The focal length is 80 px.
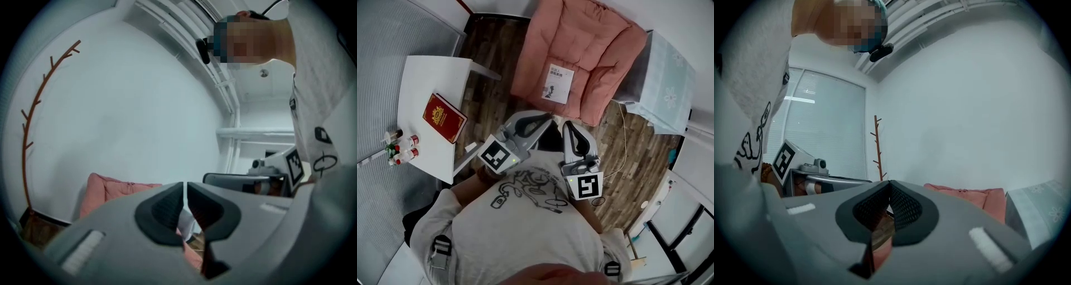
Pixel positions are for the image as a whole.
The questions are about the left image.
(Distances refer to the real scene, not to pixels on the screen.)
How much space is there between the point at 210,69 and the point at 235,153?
6.075 ft

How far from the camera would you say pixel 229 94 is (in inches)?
64.37

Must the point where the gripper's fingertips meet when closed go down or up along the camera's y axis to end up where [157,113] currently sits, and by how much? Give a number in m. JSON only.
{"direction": "up", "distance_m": 0.387}

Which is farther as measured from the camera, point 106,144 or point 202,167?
point 202,167

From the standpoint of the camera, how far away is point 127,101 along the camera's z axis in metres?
0.705

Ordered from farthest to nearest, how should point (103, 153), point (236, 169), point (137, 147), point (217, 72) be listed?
1. point (236, 169)
2. point (217, 72)
3. point (137, 147)
4. point (103, 153)

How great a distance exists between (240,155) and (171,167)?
1760 mm

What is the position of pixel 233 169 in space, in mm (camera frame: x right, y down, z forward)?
(1233, 643, 1695)

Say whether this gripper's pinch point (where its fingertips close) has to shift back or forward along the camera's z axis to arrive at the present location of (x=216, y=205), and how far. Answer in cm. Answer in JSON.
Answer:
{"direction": "back", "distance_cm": 5.2}

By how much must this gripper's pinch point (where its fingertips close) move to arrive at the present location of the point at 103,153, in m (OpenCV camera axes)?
(-0.683, 0.045, 0.481)

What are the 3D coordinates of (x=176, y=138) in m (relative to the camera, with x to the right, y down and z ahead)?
(-0.052, -0.053, 1.141)

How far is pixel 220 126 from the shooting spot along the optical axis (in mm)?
2107

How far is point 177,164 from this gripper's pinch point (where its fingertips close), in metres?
1.087

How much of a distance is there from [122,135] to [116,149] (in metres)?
0.140

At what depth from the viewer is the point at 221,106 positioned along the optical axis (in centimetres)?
214.3

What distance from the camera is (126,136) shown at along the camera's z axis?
2.388ft

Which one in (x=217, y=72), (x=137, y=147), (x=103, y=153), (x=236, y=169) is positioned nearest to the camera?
(x=103, y=153)

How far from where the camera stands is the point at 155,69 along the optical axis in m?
0.854

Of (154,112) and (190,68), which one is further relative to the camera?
(190,68)

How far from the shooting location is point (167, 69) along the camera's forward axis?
0.969 m

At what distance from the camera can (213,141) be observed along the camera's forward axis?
1.844 m

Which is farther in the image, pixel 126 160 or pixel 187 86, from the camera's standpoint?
pixel 187 86

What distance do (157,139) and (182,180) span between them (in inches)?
29.57

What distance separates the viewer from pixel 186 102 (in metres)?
1.227

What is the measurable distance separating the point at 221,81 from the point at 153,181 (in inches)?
81.04

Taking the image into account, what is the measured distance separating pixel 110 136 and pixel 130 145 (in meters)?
0.209

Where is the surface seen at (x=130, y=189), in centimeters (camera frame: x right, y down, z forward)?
(-39.7, 37.6, 56.7)
